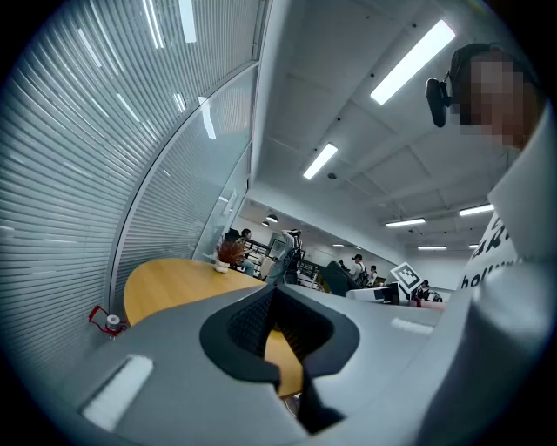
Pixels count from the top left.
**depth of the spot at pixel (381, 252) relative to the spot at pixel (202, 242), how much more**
~2.84 meters

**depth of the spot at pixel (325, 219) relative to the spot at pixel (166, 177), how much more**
~3.56 meters

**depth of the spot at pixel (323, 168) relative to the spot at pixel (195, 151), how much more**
~2.92 meters

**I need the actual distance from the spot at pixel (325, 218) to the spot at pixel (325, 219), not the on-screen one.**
~0.06 meters

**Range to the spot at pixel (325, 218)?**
~4.13 meters

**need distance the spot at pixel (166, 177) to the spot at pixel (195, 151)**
~0.27 meters

